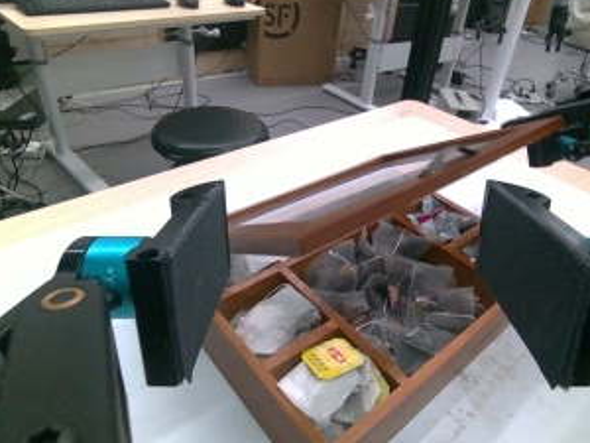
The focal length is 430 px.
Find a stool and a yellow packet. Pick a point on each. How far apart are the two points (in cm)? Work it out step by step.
Stool: at (201, 132), depth ≈ 110.9 cm
Yellow packet: at (333, 359), depth ≈ 25.9 cm
Difference in the image plane ≈ 41.6 cm
Depth difference = 110.9 - 25.9 = 85.0 cm
Straight-line distance = √(difference in the image plane² + depth difference²) = √(41.6² + 85.0²) = 94.6 cm
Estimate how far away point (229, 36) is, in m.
2.690
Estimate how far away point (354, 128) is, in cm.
69.1
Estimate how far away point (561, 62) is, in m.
3.533
